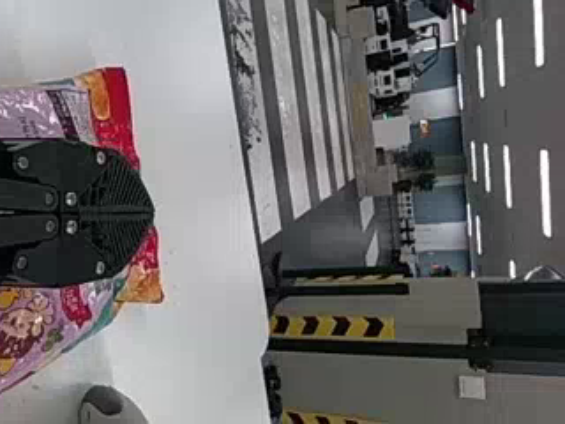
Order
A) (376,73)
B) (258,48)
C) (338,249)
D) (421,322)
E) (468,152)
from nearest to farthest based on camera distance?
(421,322), (258,48), (338,249), (376,73), (468,152)

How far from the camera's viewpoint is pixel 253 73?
2620mm

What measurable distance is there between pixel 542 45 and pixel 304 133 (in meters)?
3.86

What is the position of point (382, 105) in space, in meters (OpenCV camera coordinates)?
(2.523, -2.719, 9.833)

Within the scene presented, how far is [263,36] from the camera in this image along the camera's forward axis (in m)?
2.86

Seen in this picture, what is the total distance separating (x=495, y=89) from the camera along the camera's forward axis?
8.19 meters

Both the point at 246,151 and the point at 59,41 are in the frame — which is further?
the point at 246,151

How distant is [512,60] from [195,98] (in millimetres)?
7866

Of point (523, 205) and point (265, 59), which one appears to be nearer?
point (265, 59)

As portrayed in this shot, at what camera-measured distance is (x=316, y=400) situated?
2.40 meters

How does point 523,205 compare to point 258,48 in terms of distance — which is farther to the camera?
point 523,205

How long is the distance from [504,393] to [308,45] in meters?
3.50

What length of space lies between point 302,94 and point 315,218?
122.3 cm

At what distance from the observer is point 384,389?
2.25 metres

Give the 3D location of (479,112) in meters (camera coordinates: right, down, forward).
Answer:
(5.184, -2.637, 10.273)

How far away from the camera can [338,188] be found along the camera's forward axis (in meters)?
5.01

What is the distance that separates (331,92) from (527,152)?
3696 mm

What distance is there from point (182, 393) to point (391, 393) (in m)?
2.16

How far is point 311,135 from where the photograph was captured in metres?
3.96

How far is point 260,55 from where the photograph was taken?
2.76 m

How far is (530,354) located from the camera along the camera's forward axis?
127.4 centimetres

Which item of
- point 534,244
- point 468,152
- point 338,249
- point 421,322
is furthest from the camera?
point 468,152

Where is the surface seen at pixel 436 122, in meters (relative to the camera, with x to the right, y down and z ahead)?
(5.563, -3.226, 14.032)
